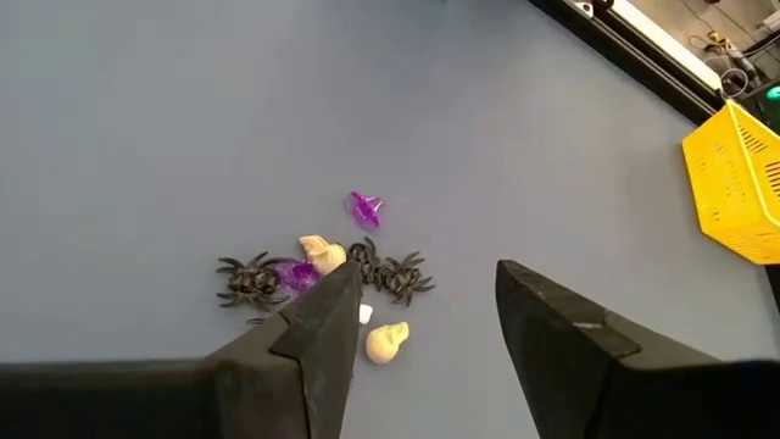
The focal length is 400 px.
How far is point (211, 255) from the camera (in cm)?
17.7
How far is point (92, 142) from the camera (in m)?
0.174
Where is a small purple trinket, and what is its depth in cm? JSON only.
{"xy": [363, 206], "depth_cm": 21.7}
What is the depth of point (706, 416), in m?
0.043
